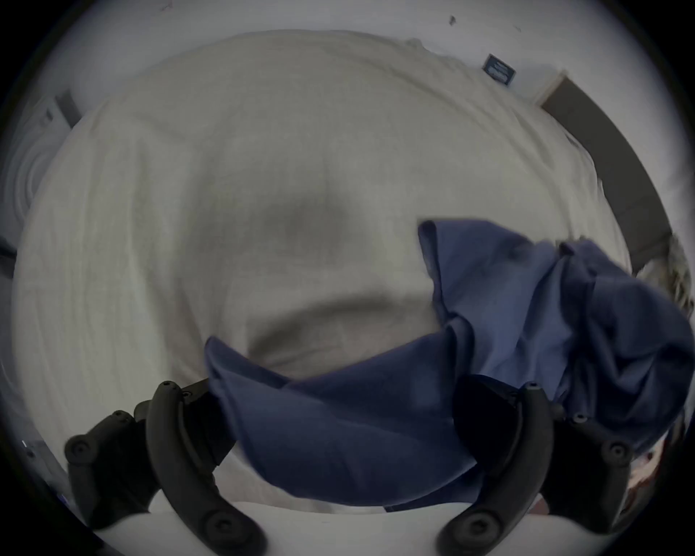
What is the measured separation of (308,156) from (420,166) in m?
0.07

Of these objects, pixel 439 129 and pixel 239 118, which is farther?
pixel 439 129

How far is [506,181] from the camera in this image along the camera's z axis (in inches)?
5.66

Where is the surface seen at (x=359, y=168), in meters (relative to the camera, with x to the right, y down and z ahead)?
(0.007, -0.067, 0.114)

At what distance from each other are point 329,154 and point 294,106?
0.211 feet

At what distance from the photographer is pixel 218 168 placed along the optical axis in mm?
100

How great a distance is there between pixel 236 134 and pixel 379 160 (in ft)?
0.33

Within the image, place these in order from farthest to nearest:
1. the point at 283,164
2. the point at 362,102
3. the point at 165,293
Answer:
the point at 362,102 > the point at 283,164 > the point at 165,293

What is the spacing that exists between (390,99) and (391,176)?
110 millimetres

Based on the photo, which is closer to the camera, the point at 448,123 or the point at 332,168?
the point at 332,168

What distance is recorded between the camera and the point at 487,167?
0.14 meters

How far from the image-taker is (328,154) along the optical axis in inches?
4.44

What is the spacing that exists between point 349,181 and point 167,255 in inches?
4.49

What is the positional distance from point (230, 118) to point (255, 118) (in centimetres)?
2.2

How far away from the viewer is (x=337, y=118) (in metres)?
0.12

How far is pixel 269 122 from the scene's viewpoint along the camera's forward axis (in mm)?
112

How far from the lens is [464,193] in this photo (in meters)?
0.13

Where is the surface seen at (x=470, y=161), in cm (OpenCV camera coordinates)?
(10.5, -10.0, 13.8)

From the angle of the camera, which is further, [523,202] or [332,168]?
[523,202]

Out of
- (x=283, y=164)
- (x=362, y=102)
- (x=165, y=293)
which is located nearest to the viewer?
(x=165, y=293)

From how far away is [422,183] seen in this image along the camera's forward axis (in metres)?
0.12

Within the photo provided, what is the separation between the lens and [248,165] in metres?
0.10

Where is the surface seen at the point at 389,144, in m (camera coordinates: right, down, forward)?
(0.029, -0.095, 0.124)
